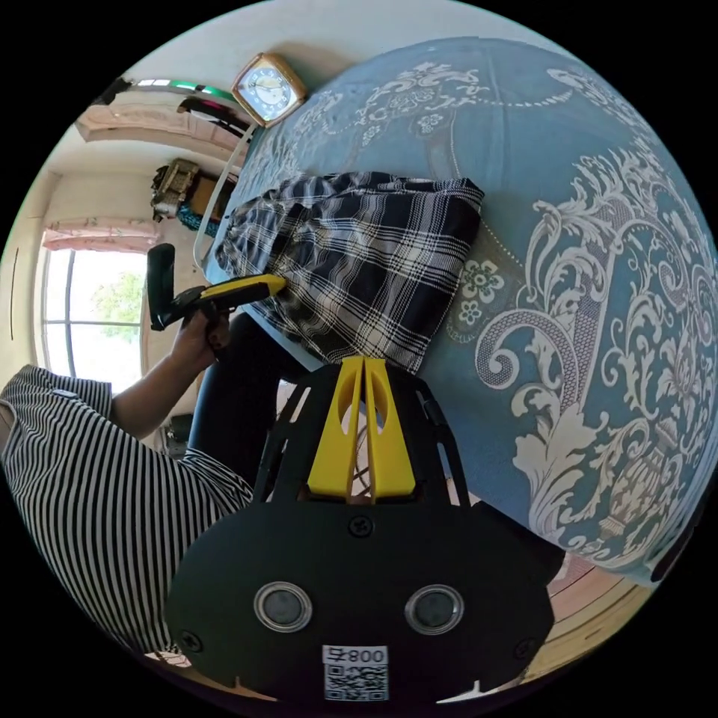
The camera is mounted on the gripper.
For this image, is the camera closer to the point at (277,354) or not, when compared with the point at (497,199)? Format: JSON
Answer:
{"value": false}
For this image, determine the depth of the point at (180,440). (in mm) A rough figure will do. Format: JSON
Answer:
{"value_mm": 3378}
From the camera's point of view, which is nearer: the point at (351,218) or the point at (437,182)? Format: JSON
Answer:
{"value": "point at (437,182)"}
